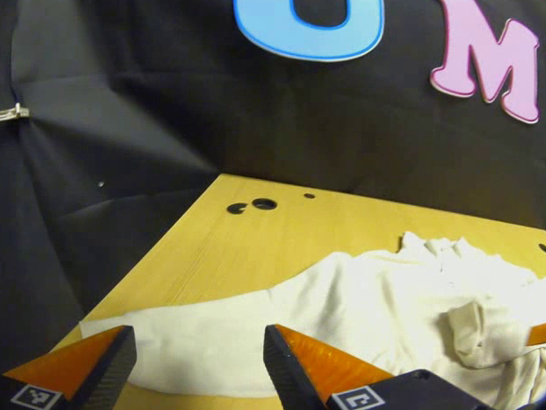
the garment near (365, 295) depth estimate:
0.348 meters
larger camera distance the table near (239, 241) or the point at (121, 193):
the point at (121, 193)
the outstretched sleeve near (185, 344) depth (from camera):
0.265 meters
